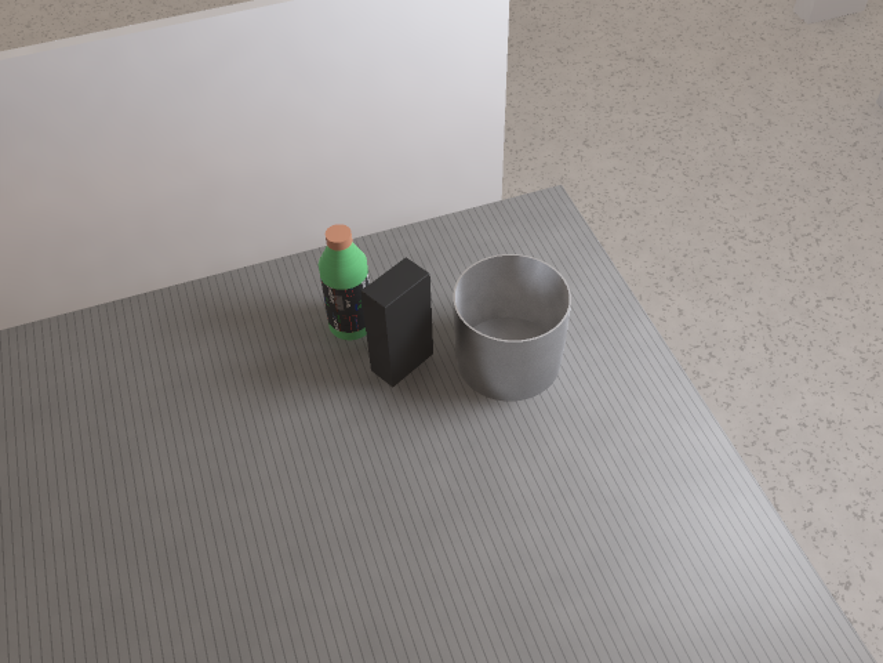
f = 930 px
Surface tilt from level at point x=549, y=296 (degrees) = 89°
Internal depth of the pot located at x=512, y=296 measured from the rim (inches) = 4 in
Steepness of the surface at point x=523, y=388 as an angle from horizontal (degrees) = 87°
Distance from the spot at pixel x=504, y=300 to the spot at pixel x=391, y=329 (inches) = 7 in
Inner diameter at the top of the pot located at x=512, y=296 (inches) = 5 in
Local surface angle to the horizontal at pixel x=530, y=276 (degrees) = 90°
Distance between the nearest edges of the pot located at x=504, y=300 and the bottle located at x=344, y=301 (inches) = 4 in
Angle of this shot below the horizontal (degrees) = 50°
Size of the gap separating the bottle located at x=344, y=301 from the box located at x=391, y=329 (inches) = 2 in
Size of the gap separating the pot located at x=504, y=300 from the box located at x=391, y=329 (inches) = 1 in
